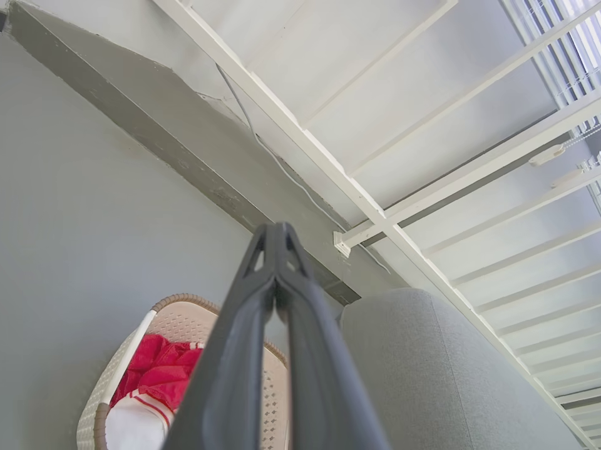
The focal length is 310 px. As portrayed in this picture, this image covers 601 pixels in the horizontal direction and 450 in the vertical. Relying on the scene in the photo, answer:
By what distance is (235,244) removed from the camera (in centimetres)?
74.8

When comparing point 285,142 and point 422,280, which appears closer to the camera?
point 285,142

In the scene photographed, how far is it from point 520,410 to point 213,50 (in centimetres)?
94.0

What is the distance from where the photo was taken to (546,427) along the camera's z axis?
60.9cm

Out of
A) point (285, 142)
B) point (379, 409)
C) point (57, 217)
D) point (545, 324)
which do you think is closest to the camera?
point (57, 217)

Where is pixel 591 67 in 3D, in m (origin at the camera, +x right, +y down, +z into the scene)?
(0.673, -0.365, 0.727)

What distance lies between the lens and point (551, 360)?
136.9 cm

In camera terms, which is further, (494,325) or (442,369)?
(494,325)

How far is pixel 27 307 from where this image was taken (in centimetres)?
36.3

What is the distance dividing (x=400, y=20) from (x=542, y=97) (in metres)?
0.442

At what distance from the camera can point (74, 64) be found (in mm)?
548

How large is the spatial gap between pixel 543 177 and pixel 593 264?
34.3 centimetres

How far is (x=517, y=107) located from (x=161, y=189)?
3.236 feet

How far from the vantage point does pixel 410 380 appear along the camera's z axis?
552 millimetres

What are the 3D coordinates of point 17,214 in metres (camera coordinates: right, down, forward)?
(-0.424, -0.015, 0.399)

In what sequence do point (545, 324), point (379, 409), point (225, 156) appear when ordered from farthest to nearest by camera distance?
point (545, 324), point (225, 156), point (379, 409)

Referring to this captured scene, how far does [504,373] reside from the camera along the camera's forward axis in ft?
2.118

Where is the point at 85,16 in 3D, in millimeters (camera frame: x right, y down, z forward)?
(-451, -443, 560)

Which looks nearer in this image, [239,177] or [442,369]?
[442,369]

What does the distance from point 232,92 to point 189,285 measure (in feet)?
1.850

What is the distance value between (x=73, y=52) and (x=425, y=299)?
0.882m

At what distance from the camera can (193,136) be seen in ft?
2.314

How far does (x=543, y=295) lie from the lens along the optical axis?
114.7 cm
